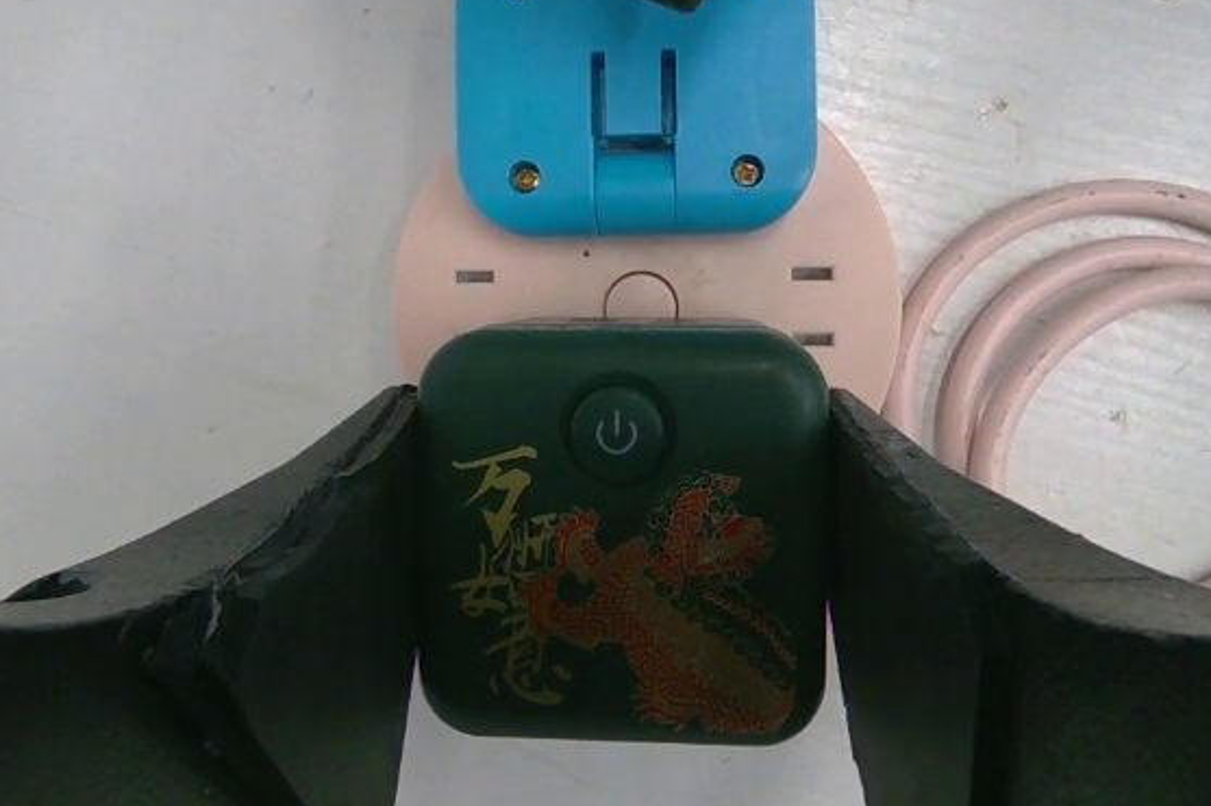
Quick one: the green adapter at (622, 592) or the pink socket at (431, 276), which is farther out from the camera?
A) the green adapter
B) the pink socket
B
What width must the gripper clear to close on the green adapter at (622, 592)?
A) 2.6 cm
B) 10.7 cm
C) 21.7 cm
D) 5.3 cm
D
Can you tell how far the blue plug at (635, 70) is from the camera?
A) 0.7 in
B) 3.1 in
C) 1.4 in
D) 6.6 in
D
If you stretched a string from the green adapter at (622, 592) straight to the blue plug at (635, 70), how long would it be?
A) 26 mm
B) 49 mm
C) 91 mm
C
